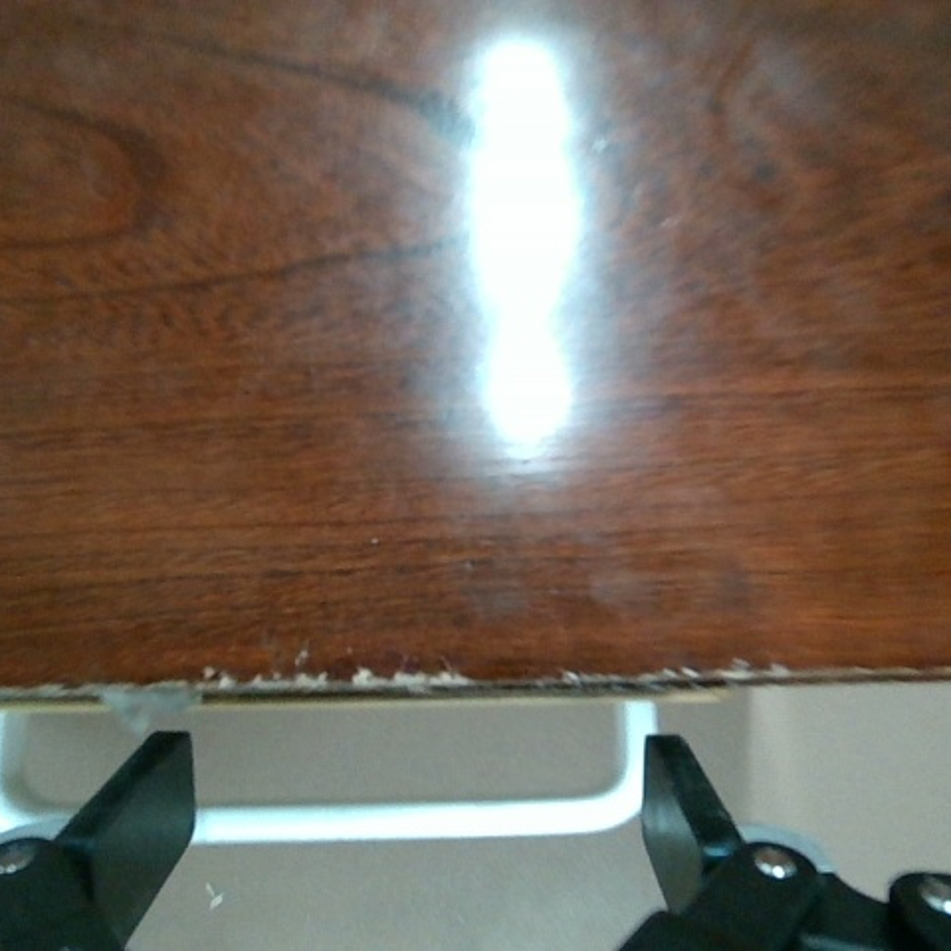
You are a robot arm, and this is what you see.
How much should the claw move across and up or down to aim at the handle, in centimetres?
10.6 cm left, then 2.1 cm down
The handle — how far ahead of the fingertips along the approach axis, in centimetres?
2.6 cm
